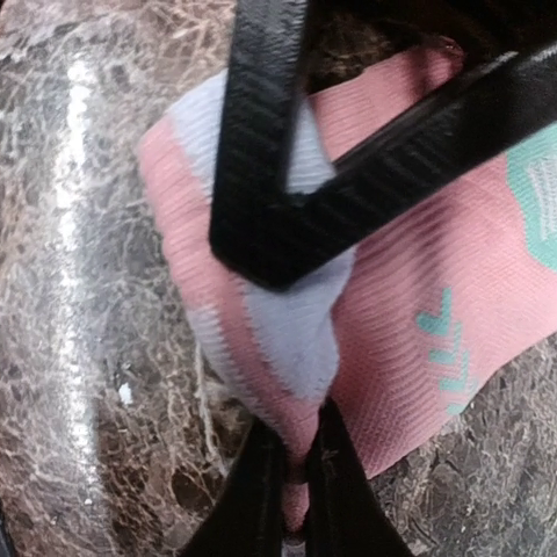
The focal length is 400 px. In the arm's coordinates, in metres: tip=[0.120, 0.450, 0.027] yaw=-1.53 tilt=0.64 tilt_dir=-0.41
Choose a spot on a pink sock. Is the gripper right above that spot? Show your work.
Pink sock: at (399, 330)
Spot straight below the gripper: (277, 397)
Offset right in the picture ≈ 0.023 m
Offset up in the picture ≈ 0.018 m
Picture right, in the arm's axes = (cos(yaw), sin(yaw)) = (cos(-1.53), sin(-1.53)) = (0.041, -0.999)
Picture up, in the arm's axes = (-sin(yaw), cos(yaw)) = (0.999, 0.041)
Move = offset right * picture right + offset up * picture up = 0.023 * (0.041, -0.999) + 0.018 * (0.999, 0.041) = (0.019, -0.022) m
New position = tip + move = (0.120, 0.450) + (0.019, -0.022) = (0.139, 0.428) m
Distance to move = sqrt(0.019^2 + (-0.022)^2) = 0.029 m
Lined up (within 0.02 m)? 0.029 >= 0.02, so no
